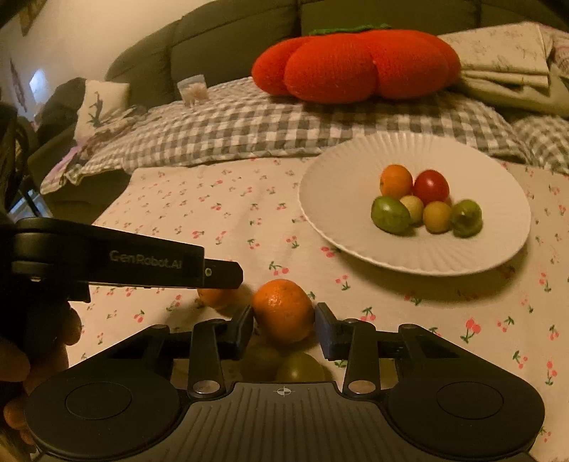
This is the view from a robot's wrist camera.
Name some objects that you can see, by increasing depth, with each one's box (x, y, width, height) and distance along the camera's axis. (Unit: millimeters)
green fruit: [276, 352, 50, 31]; 134 mm
green fruit: [240, 344, 43, 38]; 150 mm
green fruit: [451, 199, 32, 39]; 167 mm
yellow fruit: [423, 202, 28, 31]; 192 mm
green fruit: [371, 196, 40, 38]; 196 mm
green fruit: [400, 195, 24, 30]; 204 mm
red tomato: [413, 170, 37, 36]; 205 mm
white plate: [299, 132, 232, 144]; 242 mm
red plush cushion: [252, 30, 208, 73]; 274 mm
checkered blanket: [41, 77, 490, 117]; 388 mm
clear plastic bag: [177, 75, 32, 32]; 549 mm
white pillow: [74, 80, 55, 63]; 906 mm

